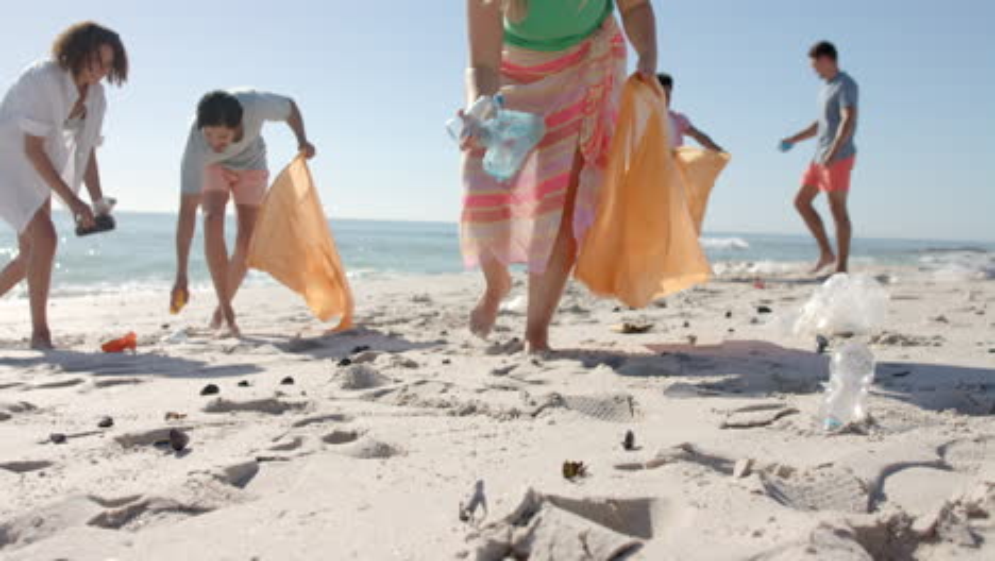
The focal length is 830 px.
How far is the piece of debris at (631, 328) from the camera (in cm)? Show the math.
Opposite edges: (614, 327), (653, 327)
Real size ≈ 18.2 cm
Apparent size = 653 - 614 = 39 px
Distance = focal length * real size / apparent size = 830 * 18.2 / 39 = 387.3 cm
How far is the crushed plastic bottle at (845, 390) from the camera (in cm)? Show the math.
Opposite edges: (857, 340), (839, 429)
Real size ≈ 22.5 cm
Apparent size = sqrt((857 - 839)^2 + (429 - 340)^2) = 91 px
Distance = focal length * real size / apparent size = 830 * 22.5 / 91 = 205.2 cm
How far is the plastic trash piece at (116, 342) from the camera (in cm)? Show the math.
Opposite edges: (100, 347), (137, 340)
Real size ≈ 16.6 cm
Apparent size = sqrt((137 - 100)^2 + (347 - 340)^2) = 38 px
Distance = focal length * real size / apparent size = 830 * 16.6 / 38 = 362.6 cm
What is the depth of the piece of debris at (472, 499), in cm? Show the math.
Opposite edges: (476, 480), (476, 520)
Real size ≈ 6.8 cm
Apparent size = 520 - 480 = 40 px
Distance = focal length * real size / apparent size = 830 * 6.8 / 40 = 141.1 cm
